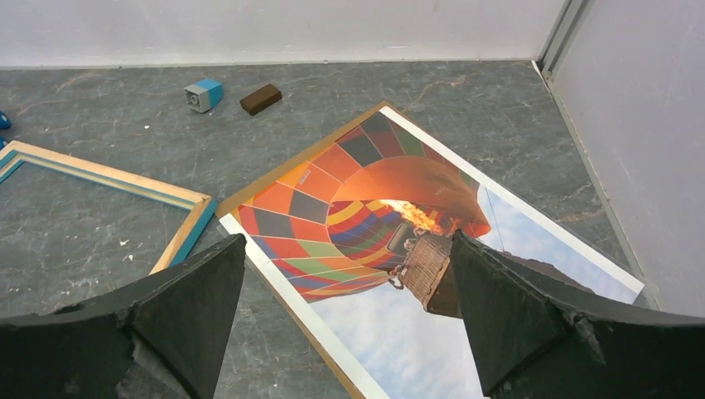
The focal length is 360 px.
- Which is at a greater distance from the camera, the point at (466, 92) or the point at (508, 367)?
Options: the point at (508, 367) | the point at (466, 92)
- the point at (466, 92)
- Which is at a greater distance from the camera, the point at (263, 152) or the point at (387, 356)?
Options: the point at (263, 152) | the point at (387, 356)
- the point at (263, 152)
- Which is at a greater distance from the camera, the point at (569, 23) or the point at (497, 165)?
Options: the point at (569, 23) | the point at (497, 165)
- the point at (569, 23)
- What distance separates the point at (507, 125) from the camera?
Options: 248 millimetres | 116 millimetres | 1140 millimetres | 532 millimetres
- 532 millimetres
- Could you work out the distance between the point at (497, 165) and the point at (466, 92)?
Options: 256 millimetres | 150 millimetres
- 150 millimetres
